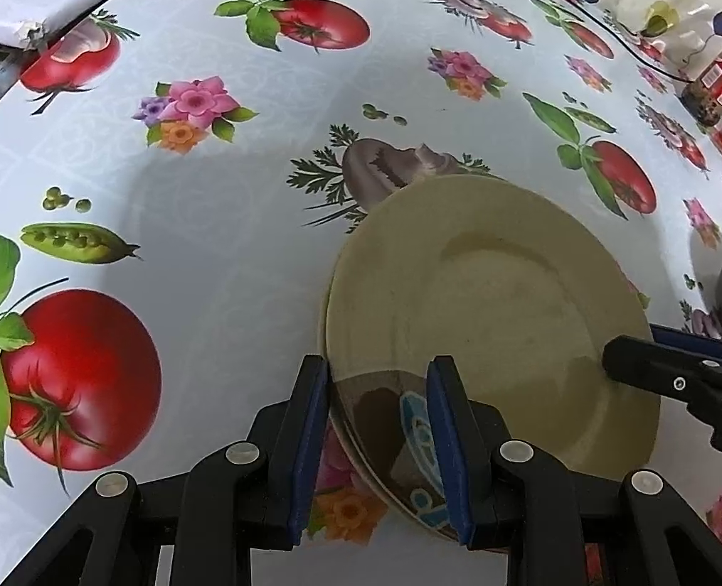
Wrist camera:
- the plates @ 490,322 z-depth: 15.5 centimetres
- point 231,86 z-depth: 20.4 centimetres
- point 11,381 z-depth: 12.1 centimetres
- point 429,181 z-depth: 16.1 centimetres
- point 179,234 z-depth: 16.4 centimetres
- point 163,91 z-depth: 19.1 centimetres
